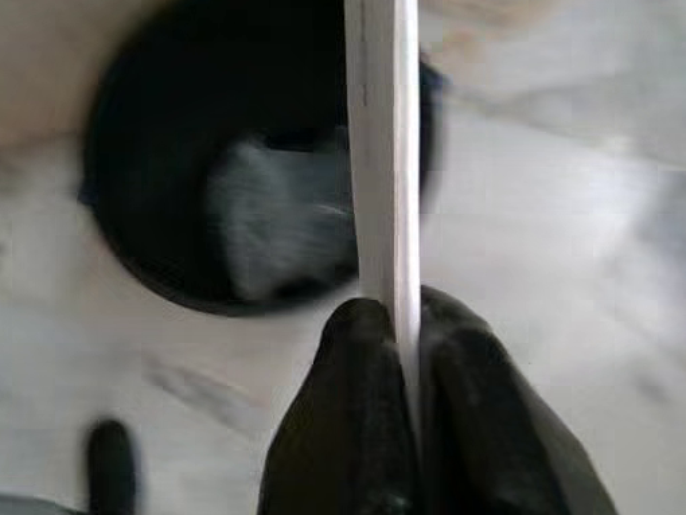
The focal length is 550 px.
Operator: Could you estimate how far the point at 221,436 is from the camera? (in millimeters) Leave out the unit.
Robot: 680
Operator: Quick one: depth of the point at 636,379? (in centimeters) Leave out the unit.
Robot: 68.8
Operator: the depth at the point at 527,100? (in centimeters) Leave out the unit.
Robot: 73.2
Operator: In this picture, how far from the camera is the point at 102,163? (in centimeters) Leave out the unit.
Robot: 46.1
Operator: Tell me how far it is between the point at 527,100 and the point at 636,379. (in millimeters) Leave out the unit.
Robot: 380
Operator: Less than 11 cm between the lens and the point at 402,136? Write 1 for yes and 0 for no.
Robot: 1
